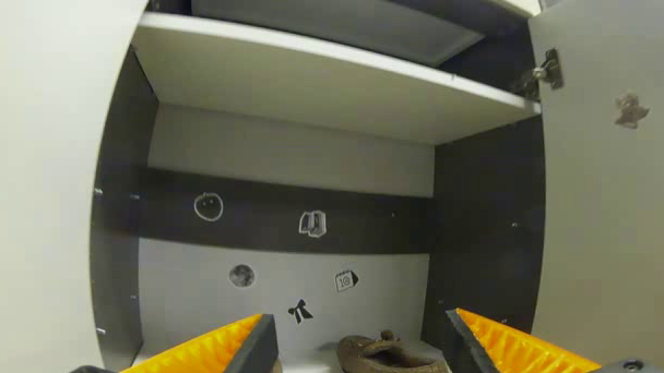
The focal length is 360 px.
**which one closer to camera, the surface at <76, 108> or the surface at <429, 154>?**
The surface at <76, 108>.

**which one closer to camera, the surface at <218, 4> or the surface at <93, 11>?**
The surface at <93, 11>.

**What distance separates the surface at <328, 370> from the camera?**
19.1 inches.

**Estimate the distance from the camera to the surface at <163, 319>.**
18.9 inches.

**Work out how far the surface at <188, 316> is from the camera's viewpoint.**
19.4 inches.

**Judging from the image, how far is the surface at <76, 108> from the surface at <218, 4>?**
15.9 inches.

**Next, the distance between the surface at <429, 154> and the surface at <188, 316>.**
21.1 inches.

